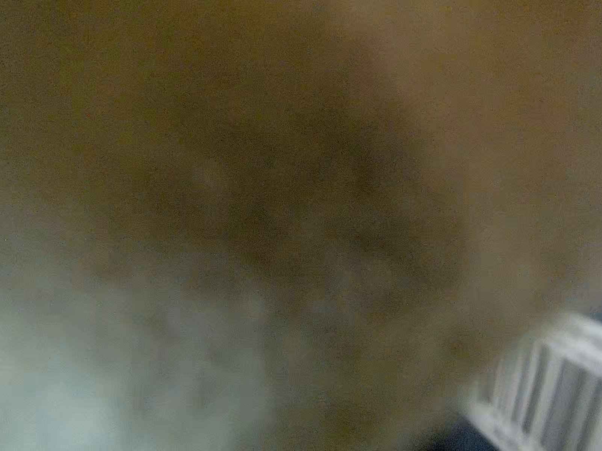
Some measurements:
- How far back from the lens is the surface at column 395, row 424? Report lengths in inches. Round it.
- 2 in.
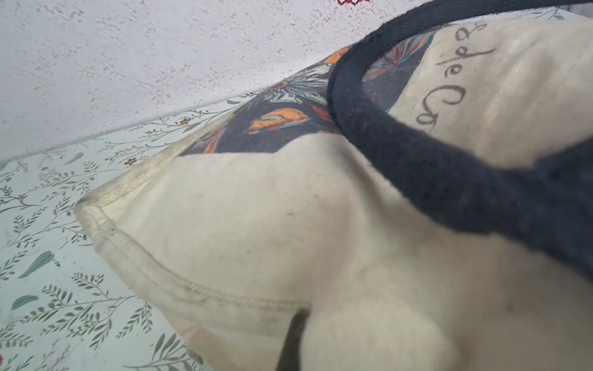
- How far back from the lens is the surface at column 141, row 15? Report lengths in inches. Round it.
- 18 in.
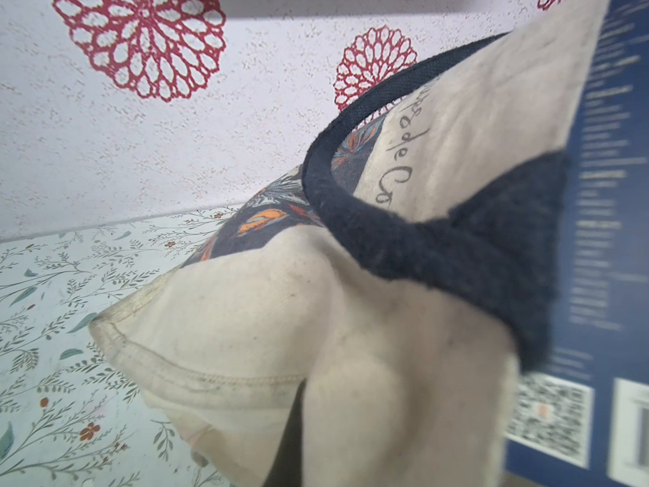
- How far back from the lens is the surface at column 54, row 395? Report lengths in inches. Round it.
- 11 in.
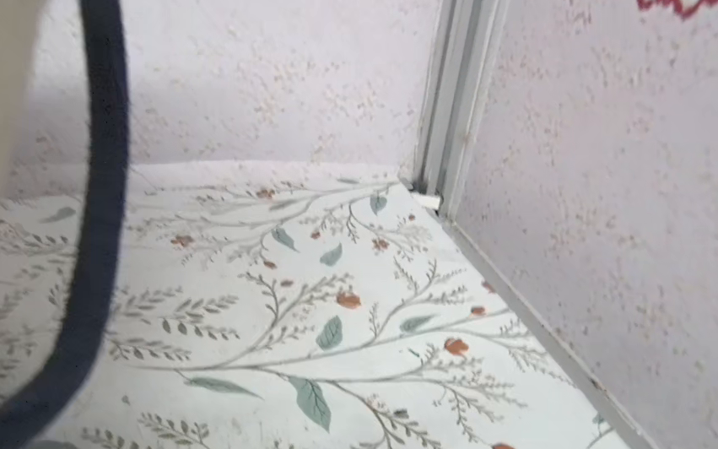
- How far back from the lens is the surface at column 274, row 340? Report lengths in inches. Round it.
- 13 in.
